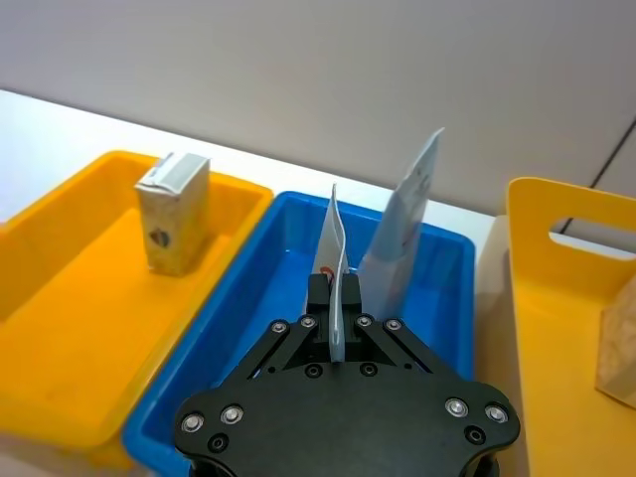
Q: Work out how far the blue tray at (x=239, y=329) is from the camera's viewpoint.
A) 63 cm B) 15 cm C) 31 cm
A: C
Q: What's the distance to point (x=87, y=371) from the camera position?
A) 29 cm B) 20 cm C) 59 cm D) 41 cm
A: A
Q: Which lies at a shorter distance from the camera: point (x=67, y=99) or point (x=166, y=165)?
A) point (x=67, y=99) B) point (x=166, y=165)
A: B
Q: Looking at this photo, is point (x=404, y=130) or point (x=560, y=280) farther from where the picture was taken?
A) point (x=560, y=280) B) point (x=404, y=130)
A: B
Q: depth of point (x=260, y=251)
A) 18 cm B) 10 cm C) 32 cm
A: C
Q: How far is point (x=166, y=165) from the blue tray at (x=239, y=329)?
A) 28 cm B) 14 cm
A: B
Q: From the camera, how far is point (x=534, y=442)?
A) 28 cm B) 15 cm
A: A
